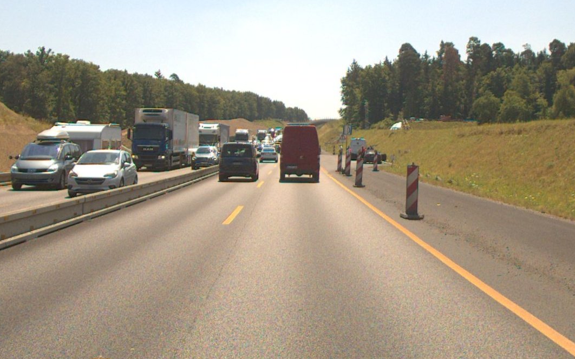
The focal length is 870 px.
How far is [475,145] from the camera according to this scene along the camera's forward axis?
59.5 metres

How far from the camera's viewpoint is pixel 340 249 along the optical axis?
13.8 metres

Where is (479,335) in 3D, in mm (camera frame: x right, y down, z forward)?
(1622, 1258, 7391)

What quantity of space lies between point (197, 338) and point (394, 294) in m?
3.04

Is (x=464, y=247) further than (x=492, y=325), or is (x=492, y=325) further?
(x=464, y=247)

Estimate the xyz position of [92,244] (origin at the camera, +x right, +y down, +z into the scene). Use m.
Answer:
(-3.17, 1.02, 14.38)

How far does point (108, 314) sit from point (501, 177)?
3630 cm

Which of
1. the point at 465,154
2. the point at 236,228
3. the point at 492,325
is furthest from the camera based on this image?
the point at 465,154

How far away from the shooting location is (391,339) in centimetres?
722

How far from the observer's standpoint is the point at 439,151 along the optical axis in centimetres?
7013

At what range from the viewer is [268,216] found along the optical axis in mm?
20476

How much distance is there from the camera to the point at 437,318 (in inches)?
323

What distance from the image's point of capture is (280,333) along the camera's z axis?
24.6 feet

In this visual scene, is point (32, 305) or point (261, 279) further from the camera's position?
point (261, 279)

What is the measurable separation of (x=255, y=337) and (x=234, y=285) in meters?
2.78

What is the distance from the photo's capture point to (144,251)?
13.5 metres

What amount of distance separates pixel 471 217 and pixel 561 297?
37.3 feet

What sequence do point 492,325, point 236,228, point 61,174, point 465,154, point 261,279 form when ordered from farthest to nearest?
point 465,154 → point 61,174 → point 236,228 → point 261,279 → point 492,325

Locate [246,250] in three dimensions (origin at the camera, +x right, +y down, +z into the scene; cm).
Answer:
(-63, 105, 1362)

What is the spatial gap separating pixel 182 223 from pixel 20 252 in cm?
550

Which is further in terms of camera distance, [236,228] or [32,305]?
[236,228]

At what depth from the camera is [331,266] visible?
1170 centimetres

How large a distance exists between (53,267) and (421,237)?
6980 mm
